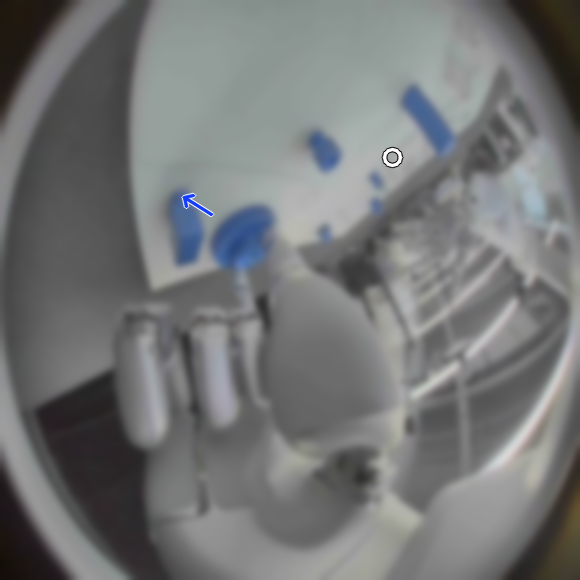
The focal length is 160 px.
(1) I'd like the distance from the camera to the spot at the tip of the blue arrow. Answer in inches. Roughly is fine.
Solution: 3 inches
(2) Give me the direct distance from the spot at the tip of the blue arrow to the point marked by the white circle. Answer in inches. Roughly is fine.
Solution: 8 inches
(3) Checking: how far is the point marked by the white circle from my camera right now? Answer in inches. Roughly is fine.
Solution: 6 inches
